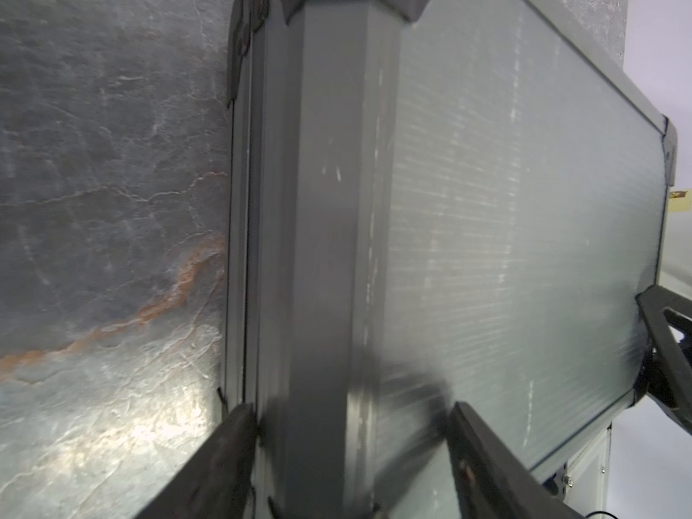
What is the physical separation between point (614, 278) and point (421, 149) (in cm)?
16.8

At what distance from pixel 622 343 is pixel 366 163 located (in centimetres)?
22.3

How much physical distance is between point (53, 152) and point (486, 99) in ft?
0.510

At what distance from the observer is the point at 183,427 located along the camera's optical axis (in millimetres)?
143

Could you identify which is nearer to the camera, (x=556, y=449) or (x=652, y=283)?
(x=556, y=449)

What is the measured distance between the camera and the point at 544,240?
0.119 metres

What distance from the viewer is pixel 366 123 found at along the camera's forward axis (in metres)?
0.065

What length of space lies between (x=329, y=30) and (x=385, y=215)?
0.131 feet

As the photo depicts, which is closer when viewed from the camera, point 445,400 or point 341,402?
point 341,402

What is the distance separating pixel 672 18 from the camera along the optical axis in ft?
1.391

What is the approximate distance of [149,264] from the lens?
0.130 m

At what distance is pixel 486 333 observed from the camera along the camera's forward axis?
10.3 cm

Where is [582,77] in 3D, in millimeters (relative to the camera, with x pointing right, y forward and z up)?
(100, 122, 72)

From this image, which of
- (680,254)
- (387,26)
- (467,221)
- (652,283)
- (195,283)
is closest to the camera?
(387,26)

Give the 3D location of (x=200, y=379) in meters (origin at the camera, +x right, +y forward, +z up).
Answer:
(-0.072, 0.145, -0.056)

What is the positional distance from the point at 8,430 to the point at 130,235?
7.9cm

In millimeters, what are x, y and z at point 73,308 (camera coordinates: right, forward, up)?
(-109, 117, -18)

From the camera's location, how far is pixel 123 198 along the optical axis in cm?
12.2

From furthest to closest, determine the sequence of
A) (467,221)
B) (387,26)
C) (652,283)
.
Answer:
(652,283)
(467,221)
(387,26)

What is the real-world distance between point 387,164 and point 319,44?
0.093ft

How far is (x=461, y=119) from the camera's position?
3.34 inches

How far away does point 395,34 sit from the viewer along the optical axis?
6.8 centimetres

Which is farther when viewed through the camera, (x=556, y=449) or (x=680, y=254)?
(x=680, y=254)
